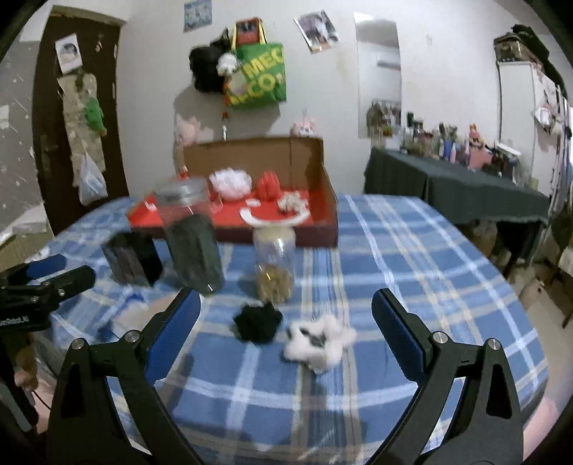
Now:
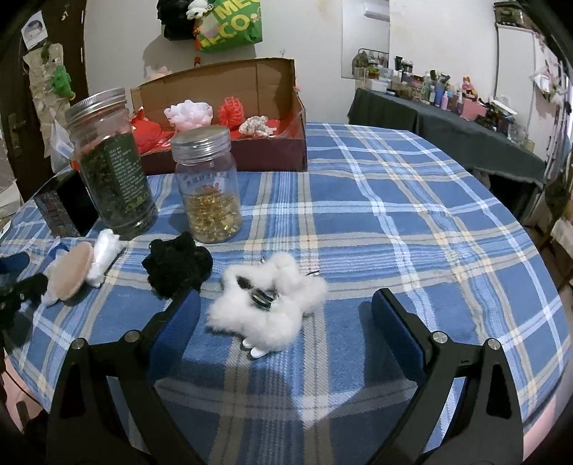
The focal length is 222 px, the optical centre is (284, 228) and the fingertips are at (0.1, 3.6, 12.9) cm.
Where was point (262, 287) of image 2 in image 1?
[316, 334]
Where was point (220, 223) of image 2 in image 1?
[282, 291]
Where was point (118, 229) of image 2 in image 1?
[196, 289]
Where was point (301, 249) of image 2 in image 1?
[338, 310]
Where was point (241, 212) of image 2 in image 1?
[294, 283]
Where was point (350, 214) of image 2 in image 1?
[369, 283]
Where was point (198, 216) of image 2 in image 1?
[267, 286]
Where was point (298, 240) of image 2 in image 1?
[335, 303]
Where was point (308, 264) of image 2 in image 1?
[343, 320]
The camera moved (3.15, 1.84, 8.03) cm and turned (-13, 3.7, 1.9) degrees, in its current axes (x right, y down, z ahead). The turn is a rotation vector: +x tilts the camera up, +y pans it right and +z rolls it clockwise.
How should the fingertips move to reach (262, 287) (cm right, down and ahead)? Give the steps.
Match in image 1: (316, 334)
Lens distortion: too large to triangulate
Estimated depth ~ 12.2 cm
Right of the camera = (x - centre x) * depth / focal length = (262 - 284) * 12.2 / 222 = -1.2 cm
Down from the camera = (y - centre y) * depth / focal length = (287 - 228) * 12.2 / 222 = 3.2 cm
From the fingertips = (right, down, depth) - fingertips = (-1.2, 3.2, 12.2) - (0.1, 3.6, 12.9) = (-1.3, -0.4, -0.7) cm
Would the fingertips close on that exact spot? yes
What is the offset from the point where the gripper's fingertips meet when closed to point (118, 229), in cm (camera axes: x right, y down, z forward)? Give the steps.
Match in image 1: (196, 289)
Lens distortion: too large to triangulate
Estimated depth ~ 15.3 cm
Right of the camera ~ -14.5 cm
Down from the camera ~ 0.1 cm
From the fingertips = (right, down, depth) - fingertips = (-14.5, 0.1, 15.3) - (0.1, 3.6, 12.9) = (-14.6, -3.5, 2.4) cm
Would the fingertips close on that exact spot? no
